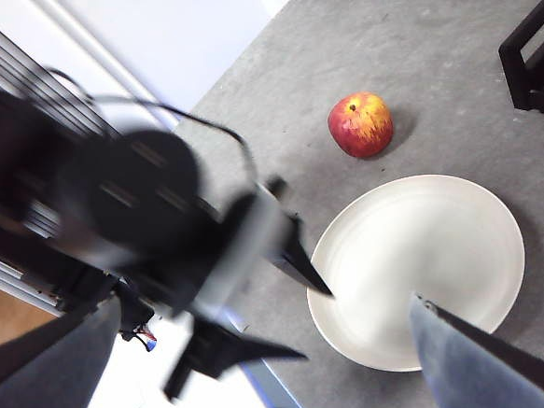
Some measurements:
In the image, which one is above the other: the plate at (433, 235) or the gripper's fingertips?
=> the plate at (433, 235)
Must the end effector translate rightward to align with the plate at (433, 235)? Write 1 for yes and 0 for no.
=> 1
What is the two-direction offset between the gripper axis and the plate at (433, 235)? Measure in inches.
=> right 6.2in; down 3.5in
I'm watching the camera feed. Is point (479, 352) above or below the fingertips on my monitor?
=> below
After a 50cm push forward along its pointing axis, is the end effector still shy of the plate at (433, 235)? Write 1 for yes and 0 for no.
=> 0
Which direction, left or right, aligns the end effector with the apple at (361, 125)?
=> right
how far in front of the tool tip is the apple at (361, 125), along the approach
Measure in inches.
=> 14.6in
